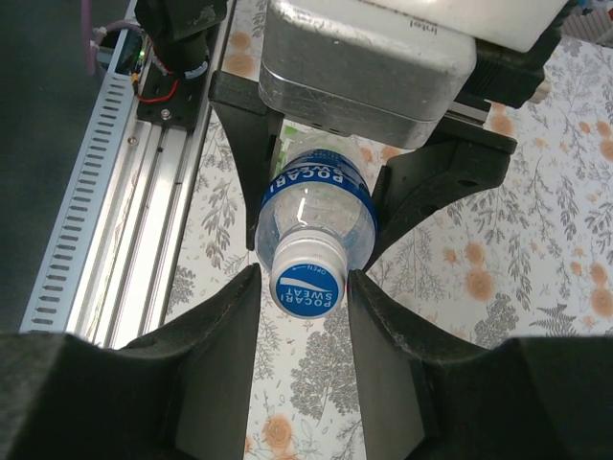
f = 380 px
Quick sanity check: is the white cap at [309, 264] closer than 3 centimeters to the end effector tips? yes
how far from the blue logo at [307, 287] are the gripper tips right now 0.7 centimeters
